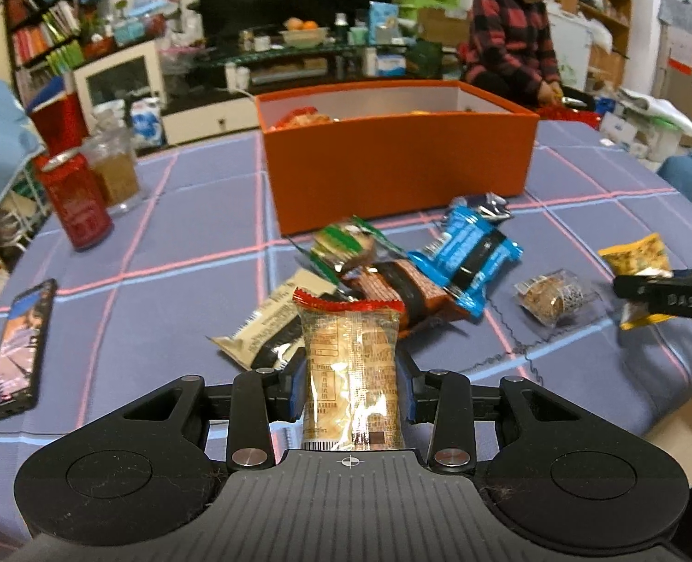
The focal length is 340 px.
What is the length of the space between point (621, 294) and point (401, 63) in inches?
64.13

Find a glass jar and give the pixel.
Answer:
(115, 168)

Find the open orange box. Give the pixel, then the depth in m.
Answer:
(394,172), 0.303 m

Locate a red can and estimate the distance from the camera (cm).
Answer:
(76, 200), 29.3 cm

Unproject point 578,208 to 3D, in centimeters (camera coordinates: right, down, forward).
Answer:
(29.2, -9.0, 35.4)

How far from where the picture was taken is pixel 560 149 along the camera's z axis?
49.8cm

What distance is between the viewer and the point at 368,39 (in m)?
1.38

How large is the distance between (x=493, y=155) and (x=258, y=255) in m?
0.26

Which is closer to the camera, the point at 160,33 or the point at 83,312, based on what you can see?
the point at 83,312

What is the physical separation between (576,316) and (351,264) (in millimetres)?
191

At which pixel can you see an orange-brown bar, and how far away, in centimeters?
(394, 288), 21.9 centimeters

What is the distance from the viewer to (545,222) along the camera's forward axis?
0.33m

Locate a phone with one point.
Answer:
(23,348)

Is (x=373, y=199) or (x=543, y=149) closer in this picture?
(x=373, y=199)

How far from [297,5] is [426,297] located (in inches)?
71.90

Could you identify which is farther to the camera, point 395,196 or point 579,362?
point 395,196

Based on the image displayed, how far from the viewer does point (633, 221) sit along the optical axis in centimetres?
33.5

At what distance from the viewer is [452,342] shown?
0.23 meters

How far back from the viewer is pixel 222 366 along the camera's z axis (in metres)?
0.22

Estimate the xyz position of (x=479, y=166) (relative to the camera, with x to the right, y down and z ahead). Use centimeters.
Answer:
(13.8, -11.9, 32.3)

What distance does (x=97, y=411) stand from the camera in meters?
0.18

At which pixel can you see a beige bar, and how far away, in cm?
(265, 324), 21.9 cm

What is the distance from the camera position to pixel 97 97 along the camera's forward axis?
1.23 meters
